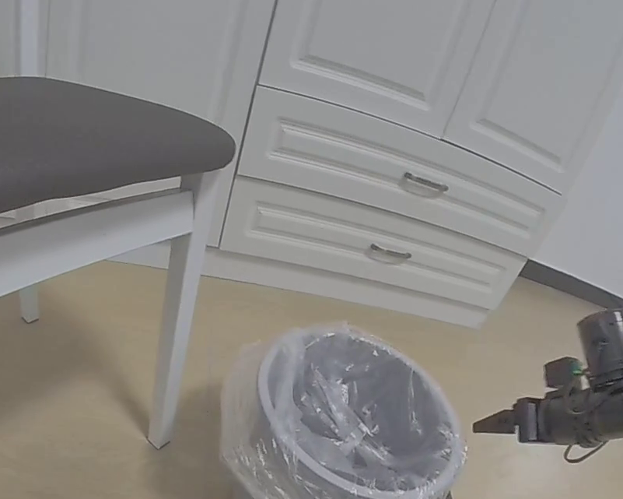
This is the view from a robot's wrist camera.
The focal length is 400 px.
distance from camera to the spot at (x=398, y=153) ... 879 mm.
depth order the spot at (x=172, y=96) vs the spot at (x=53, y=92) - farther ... The spot at (x=172, y=96).
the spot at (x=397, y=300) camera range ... 1093 mm.
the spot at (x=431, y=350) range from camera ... 1000 mm.
